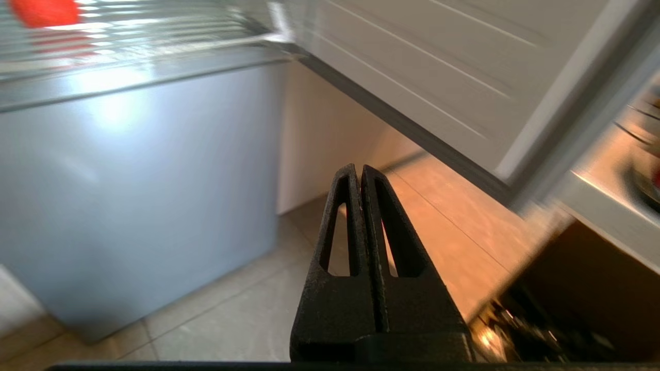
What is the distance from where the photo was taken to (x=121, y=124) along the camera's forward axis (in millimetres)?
599

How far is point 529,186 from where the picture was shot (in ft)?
1.213

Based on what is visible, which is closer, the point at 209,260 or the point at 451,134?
the point at 451,134

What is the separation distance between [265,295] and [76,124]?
2.508 ft

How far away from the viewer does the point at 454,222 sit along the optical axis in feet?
4.776

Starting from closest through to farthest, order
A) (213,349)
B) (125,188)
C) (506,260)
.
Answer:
(125,188)
(213,349)
(506,260)

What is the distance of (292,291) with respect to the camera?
1139 mm

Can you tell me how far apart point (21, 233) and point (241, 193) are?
17.78 inches

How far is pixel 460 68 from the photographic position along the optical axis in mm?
374

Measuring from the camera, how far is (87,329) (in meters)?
0.883

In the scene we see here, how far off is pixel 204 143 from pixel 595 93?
0.681 m

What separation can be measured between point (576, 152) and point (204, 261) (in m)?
0.960

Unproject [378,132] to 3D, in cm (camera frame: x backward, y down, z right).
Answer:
(-128.5, -20.5, 18.4)

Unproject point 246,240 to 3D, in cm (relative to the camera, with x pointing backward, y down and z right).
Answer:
(-107.7, 17.6, -27.2)

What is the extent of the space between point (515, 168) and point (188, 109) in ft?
1.924

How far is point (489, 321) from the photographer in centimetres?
113.7

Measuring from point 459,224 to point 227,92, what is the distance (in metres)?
1.146

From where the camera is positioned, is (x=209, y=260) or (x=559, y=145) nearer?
(x=559, y=145)

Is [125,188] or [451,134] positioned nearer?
[451,134]

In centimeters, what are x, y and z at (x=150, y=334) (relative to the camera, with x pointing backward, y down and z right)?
(-98.8, 44.4, -54.0)

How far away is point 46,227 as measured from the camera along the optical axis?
0.628 m

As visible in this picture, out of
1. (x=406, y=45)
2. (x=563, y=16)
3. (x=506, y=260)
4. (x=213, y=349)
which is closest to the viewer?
(x=563, y=16)

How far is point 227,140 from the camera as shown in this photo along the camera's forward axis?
774 millimetres
